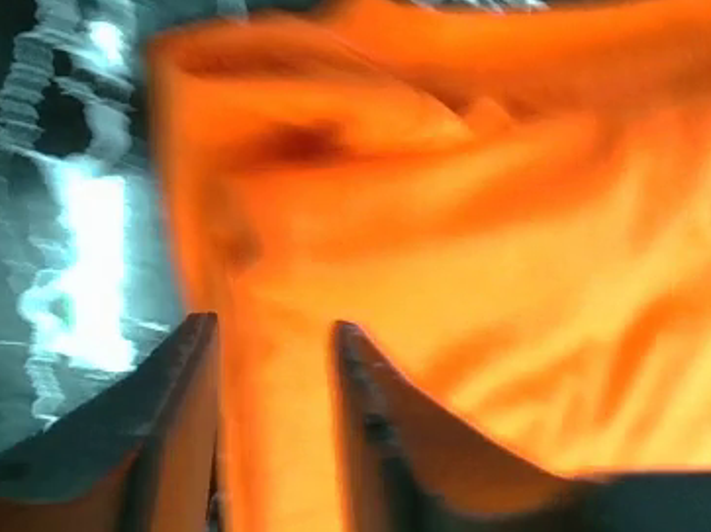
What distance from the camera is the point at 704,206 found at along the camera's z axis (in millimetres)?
223

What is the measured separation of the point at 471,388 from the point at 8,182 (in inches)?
5.11

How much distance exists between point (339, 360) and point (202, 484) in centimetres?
2.9

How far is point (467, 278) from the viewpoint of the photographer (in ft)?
0.635

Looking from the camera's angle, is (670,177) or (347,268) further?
(670,177)

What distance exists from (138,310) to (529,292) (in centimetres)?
10.4

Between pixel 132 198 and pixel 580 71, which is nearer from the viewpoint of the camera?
pixel 132 198

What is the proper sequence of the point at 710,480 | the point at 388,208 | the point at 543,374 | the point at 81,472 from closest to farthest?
the point at 710,480
the point at 81,472
the point at 388,208
the point at 543,374

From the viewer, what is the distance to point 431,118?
0.571 ft

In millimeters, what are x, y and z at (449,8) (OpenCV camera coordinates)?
(25, -68, 202)

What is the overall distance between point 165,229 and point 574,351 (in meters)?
0.123

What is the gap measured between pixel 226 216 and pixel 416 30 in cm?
7.1

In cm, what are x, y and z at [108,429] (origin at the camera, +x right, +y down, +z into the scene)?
(-2.8, 1.9, 8.6)

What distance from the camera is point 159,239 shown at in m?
0.193

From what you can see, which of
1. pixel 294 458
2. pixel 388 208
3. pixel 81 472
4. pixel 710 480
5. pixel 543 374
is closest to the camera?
pixel 710 480

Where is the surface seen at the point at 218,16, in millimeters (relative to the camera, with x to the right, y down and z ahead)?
(-32, -58, 175)

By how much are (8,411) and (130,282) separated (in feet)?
0.155

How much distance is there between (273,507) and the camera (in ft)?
0.677

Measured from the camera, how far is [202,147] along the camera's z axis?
164mm

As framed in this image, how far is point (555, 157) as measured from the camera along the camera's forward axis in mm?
196

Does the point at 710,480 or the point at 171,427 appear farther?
the point at 171,427

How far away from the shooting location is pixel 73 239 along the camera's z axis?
18.2 centimetres

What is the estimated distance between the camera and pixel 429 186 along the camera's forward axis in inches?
7.05
